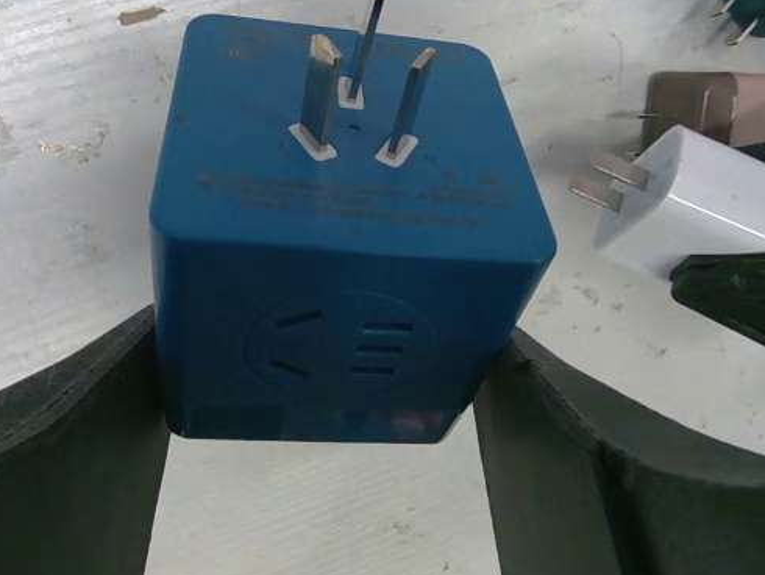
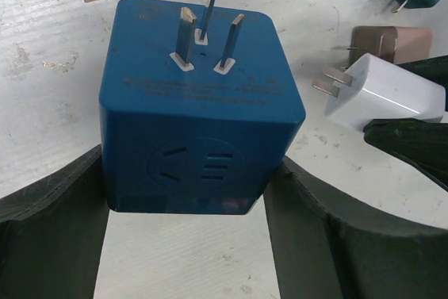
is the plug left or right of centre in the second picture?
right
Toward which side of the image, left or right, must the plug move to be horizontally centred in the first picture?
left
